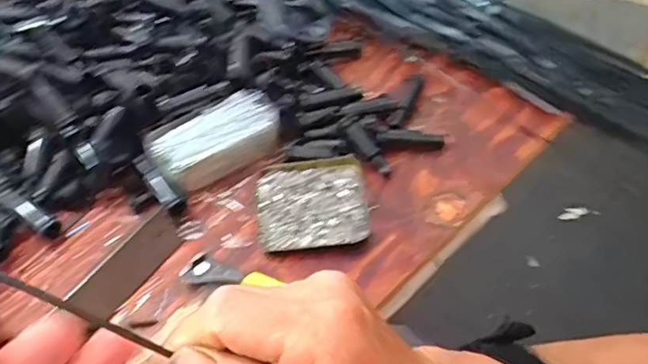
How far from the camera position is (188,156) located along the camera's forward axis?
1.747 ft

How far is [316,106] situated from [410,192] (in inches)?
5.13

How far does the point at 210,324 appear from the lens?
0.199 metres

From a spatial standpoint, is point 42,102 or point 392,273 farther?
point 42,102

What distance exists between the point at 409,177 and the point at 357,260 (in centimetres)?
9.8

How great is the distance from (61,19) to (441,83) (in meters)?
0.400

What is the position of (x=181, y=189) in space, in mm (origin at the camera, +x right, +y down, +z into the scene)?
(-131, 7, 519)

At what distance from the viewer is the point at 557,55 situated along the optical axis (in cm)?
57.4

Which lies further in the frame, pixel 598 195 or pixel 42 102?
pixel 598 195

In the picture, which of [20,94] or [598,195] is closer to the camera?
[20,94]

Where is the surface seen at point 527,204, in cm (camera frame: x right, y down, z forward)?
(48.9, 5.5, 137.2)

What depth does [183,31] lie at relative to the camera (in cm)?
64.2

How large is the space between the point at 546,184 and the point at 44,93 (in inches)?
43.30

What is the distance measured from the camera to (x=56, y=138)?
21.07 inches

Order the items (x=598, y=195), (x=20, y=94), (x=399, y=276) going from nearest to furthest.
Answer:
(x=399, y=276)
(x=20, y=94)
(x=598, y=195)

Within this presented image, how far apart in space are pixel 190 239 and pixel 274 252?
78 mm

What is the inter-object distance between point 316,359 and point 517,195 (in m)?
1.271

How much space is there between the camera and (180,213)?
0.514 meters

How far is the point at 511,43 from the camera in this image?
57.7 centimetres

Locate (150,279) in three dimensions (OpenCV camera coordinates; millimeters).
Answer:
(-151, 85, 487)

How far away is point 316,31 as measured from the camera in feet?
2.002

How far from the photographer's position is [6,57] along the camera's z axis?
0.573m

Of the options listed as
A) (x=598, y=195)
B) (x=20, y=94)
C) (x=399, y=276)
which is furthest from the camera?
(x=598, y=195)
